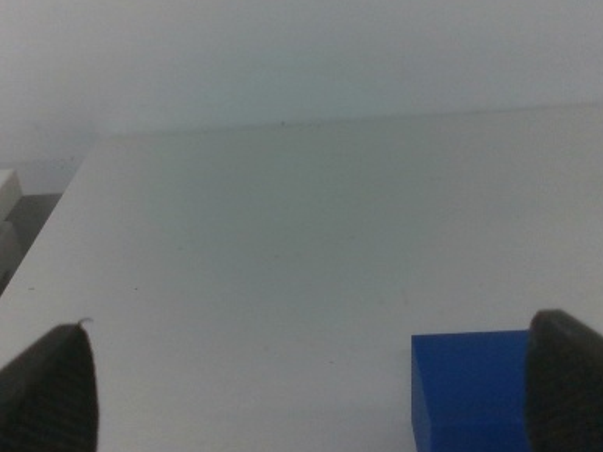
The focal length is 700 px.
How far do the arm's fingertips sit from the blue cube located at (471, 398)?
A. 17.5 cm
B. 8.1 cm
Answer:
A.
